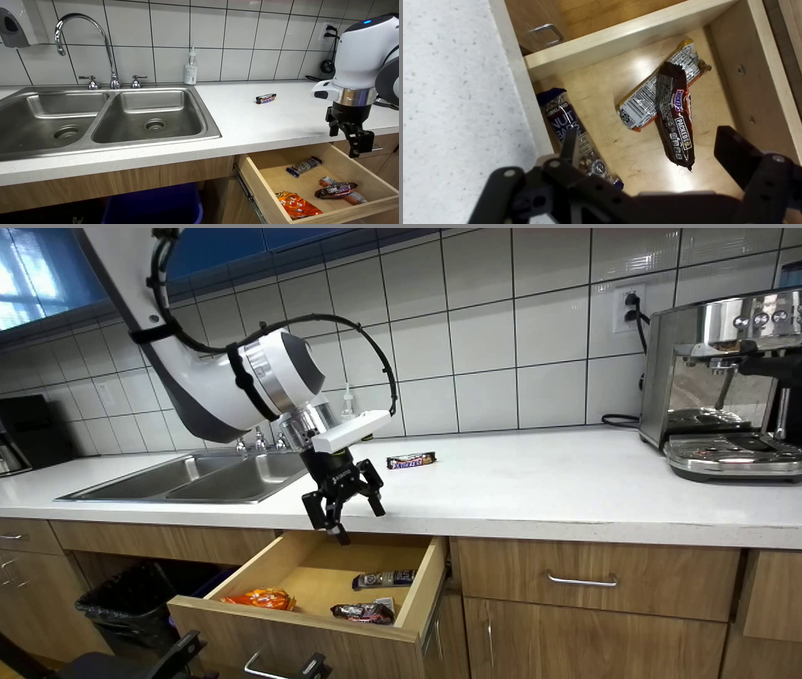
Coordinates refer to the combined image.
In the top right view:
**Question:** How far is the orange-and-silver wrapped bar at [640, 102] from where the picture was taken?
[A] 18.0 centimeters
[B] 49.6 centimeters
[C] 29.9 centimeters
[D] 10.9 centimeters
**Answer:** C

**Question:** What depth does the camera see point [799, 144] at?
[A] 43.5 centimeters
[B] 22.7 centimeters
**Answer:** B

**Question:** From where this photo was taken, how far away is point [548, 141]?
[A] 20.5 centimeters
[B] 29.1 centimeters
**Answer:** A

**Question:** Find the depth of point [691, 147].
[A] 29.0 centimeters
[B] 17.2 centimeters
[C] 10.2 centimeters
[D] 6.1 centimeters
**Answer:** A

